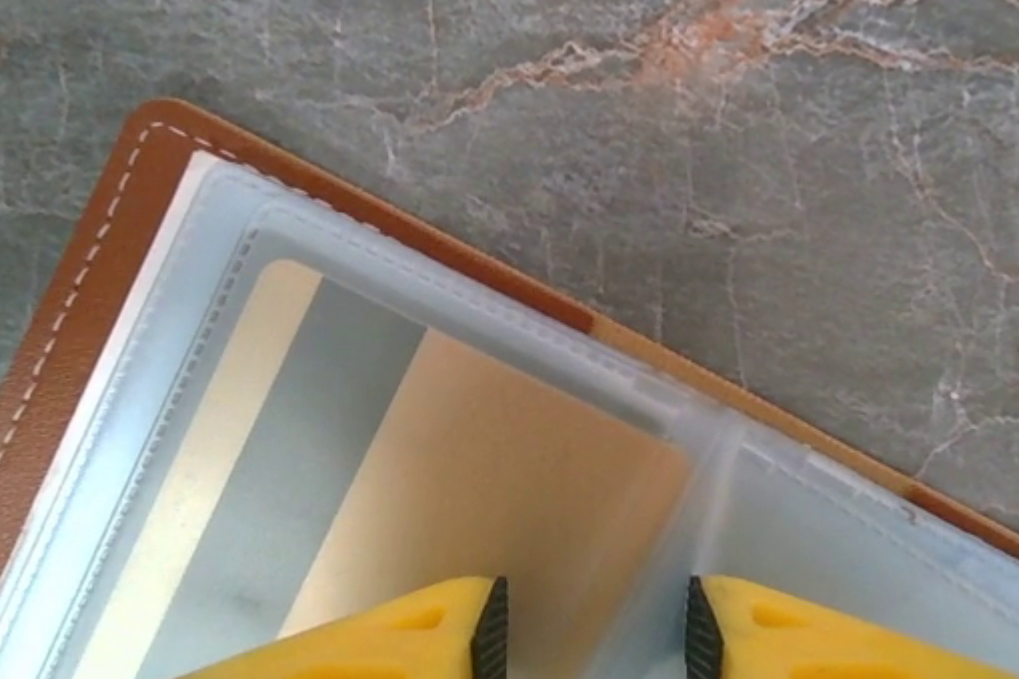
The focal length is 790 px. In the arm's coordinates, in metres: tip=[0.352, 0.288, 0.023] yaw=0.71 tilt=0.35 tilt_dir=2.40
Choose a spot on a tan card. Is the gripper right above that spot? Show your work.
Tan card: pixel (489, 485)
Going straight down, the gripper lands at: (601, 594)
Offset right in the image ≈ -0.015 m
Offset up in the image ≈ 0.014 m
Image right, in the arm's axes = (cos(yaw), sin(yaw)) = (cos(0.71), sin(0.71)) = (0.758, 0.652)
Image up, in the arm's axes = (-sin(yaw), cos(yaw)) = (-0.652, 0.758)
Move = offset right × image right + offset up × image up = -0.015 × (0.758, 0.652) + 0.014 × (-0.652, 0.758) = (-0.020, 0.001) m
New position = tip + move = (0.352, 0.288) + (-0.020, 0.001) = (0.332, 0.289) m
Distance to move = √((-0.020)² + 0.001²) = 0.02002 m
Lined up (within 0.02 m)? 0.02002 ≥ 0.02, so no
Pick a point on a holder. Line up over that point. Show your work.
Holder: pixel (69, 325)
Going straight down, the gripper lands at: (601, 594)
Offset right in the image ≈ -0.066 m
Offset up in the image ≈ 0.034 m
Image right, in the arm's axes = (cos(yaw), sin(yaw)) = (cos(0.71), sin(0.71)) = (0.758, 0.652)
Image up, in the arm's axes = (-sin(yaw), cos(yaw)) = (-0.652, 0.758)
Move = offset right × image right + offset up × image up = -0.066 × (0.758, 0.652) + 0.034 × (-0.652, 0.758) = (-0.072, -0.017) m
New position = tip + move = (0.352, 0.288) + (-0.072, -0.017) = (0.280, 0.271) m
Distance to move = √((-0.072)² + (-0.017)²) = 0.074 m
Lined up to begin with (within 0.02 m)? 0.074 ≥ 0.02, so no
